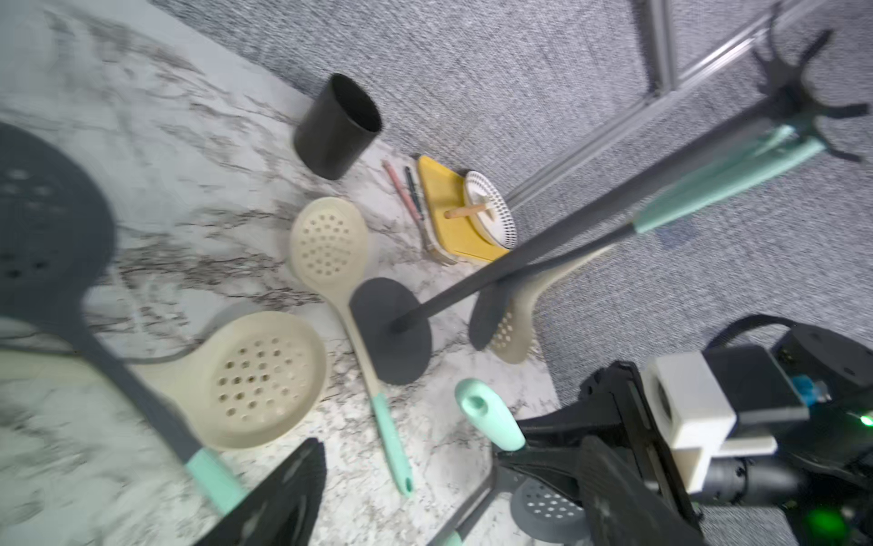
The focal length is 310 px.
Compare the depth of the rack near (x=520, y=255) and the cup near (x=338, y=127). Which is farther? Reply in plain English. It would be the cup.
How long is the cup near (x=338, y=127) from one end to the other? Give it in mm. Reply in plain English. It measures roughly 121 mm.
